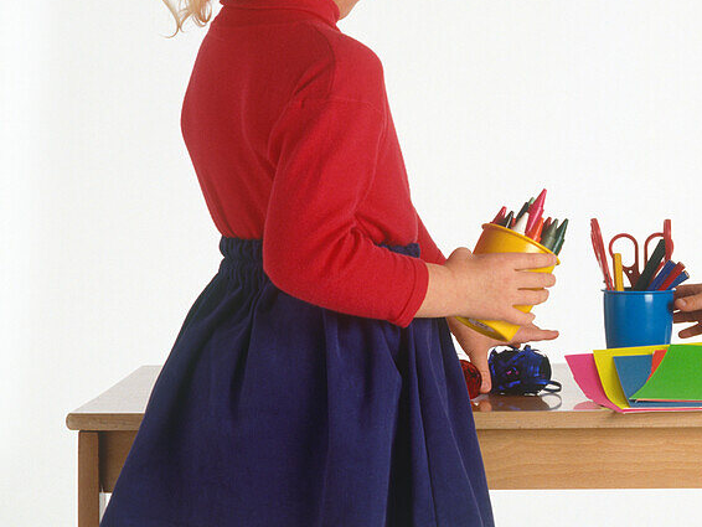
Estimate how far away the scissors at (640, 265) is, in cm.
330.8
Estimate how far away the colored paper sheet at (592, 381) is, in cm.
322.0
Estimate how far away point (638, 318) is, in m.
3.293
